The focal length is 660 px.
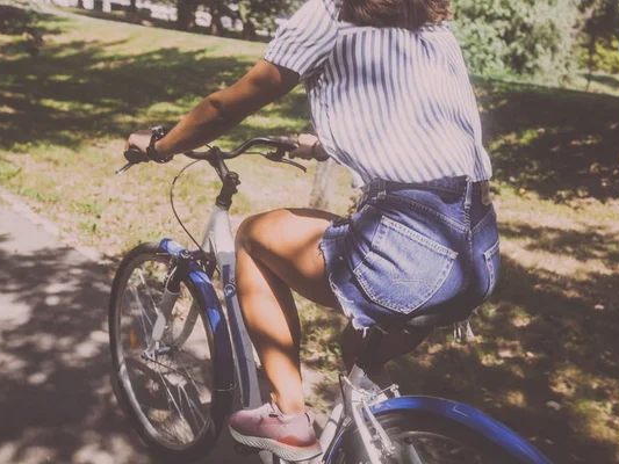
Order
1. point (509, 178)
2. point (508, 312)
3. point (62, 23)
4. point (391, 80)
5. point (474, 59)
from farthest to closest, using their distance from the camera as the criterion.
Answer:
point (62, 23) > point (474, 59) > point (509, 178) > point (508, 312) > point (391, 80)

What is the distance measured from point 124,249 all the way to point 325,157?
3.27m

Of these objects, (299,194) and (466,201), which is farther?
(299,194)

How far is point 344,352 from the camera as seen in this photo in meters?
2.47

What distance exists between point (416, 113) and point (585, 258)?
5.30m

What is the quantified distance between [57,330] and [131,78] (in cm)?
1060

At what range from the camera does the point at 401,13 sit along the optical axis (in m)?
1.86

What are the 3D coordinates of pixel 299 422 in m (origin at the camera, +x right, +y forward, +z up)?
(-0.04, 2.31, -0.67)

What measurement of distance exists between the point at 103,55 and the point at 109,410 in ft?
46.5

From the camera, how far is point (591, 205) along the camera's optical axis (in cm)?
858

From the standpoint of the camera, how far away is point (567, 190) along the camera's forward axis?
361 inches

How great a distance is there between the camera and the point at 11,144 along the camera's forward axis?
8033 millimetres

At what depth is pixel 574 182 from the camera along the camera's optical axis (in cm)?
950

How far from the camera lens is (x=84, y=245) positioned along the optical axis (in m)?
5.45

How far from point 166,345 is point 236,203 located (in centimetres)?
387

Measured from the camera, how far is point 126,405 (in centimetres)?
332

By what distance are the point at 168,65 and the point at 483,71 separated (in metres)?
7.11

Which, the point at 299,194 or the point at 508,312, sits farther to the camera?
the point at 299,194

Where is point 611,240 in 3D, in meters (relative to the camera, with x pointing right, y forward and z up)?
(3.30, 7.21, -0.10)

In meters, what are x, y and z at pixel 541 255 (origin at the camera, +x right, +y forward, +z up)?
(2.25, 6.40, -0.23)

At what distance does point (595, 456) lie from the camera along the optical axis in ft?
11.3

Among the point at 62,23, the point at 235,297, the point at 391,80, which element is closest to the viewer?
the point at 391,80

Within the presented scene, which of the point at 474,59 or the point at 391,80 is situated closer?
the point at 391,80
